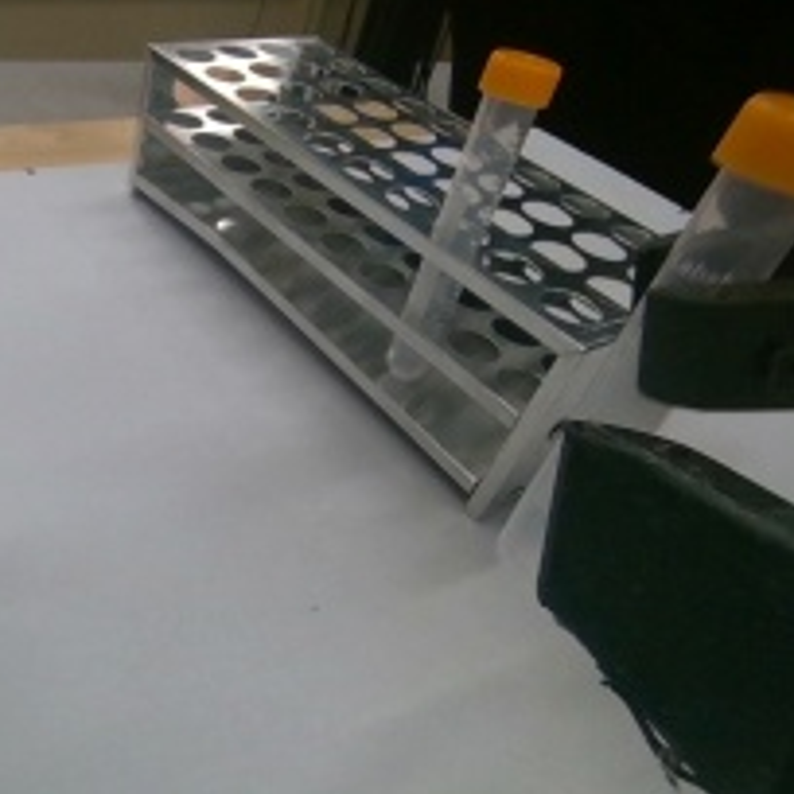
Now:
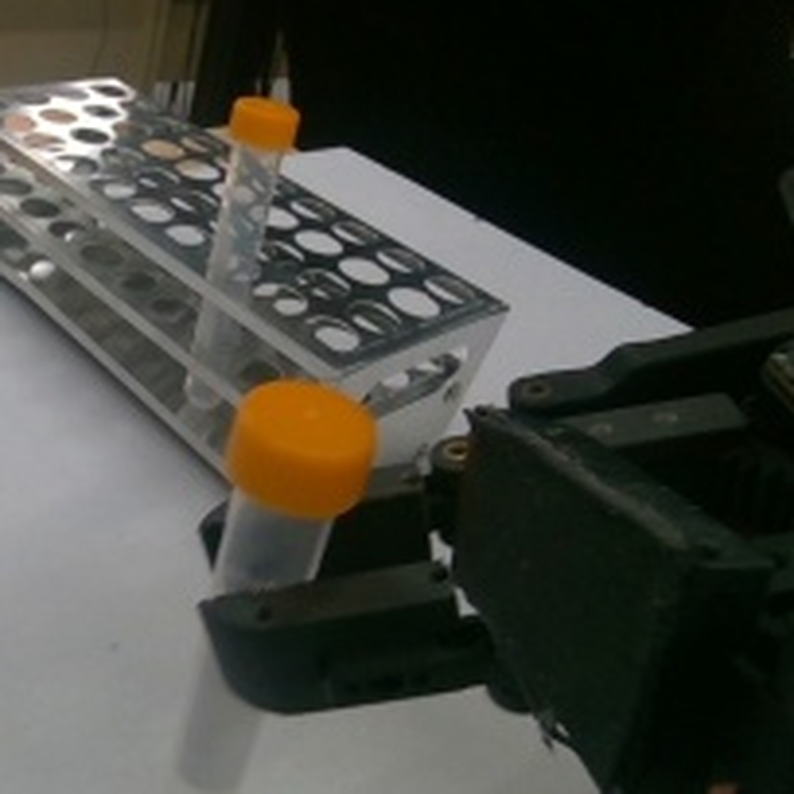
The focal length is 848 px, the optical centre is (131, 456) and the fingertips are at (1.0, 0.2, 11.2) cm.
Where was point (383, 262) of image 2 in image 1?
[617, 239]
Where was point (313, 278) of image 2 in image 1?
[544, 249]
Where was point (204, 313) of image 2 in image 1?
[421, 278]
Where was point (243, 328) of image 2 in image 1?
[466, 296]
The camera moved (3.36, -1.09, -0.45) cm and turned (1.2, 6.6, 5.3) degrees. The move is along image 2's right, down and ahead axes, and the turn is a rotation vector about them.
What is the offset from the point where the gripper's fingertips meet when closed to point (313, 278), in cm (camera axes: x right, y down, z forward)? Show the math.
Same point in image 1: (544, 249)
Lens distortion: small
Corrected for the turn = (544, 249) rotated by (-1.2, -6.6, -5.3) degrees = (409, 246)
Shift in x = 409 - 313 = 96 px
Pixels from centre = 409 - 131 = 278 px
Depth = (focal length * move right - pixels from centre * move ahead) / shift = (848 * 3.36 - 278 * (-0.45)) / 96 = (2849.28 - (-125.1)) / 96 = 2974.38 / 96 = 31.0 cm
Right of the camera = (x - centre x) * depth / focal length = (313 - 131) * 31.0 / 848 = 6.7 cm
Down from the camera = (y - centre y) * depth / focal length = (278 - 456) * 31.0 / 848 = -6.5 cm
From the fingertips = (right, down, depth) - fingertips = (6.7, -6.5, 31.0) - (1.0, 0.2, 11.2) = (5.7, -6.7, 19.8) cm
If I closed now, would that point be between the fingertips? no
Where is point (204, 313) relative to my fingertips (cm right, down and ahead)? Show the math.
Same point in image 1: (421, 278)
Lens distortion: small
Corrected for the turn = (421, 278) rotated by (-1.2, -6.6, -5.3) degrees = (299, 281)
Shift in x = 299 - 204 = 95 px
Pixels from centre = 299 - 131 = 168 px
Depth = (focal length * move right - pixels from centre * move ahead) / shift = (848 * 3.36 - 168 * (-0.45)) / 95 = (2849.28 - (-75.6)) / 95 = 2924.88 / 95 = 30.8 cm
Right of the camera = (x - centre x) * depth / focal length = (204 - 131) * 30.8 / 848 = 2.7 cm
Down from the camera = (y - centre y) * depth / focal length = (313 - 456) * 30.8 / 848 = -5.2 cm
From the fingertips = (right, down, depth) - fingertips = (2.7, -5.2, 30.8) - (1.0, 0.2, 11.2) = (1.7, -5.4, 19.6) cm
If I closed now, would that point be between the fingertips? no
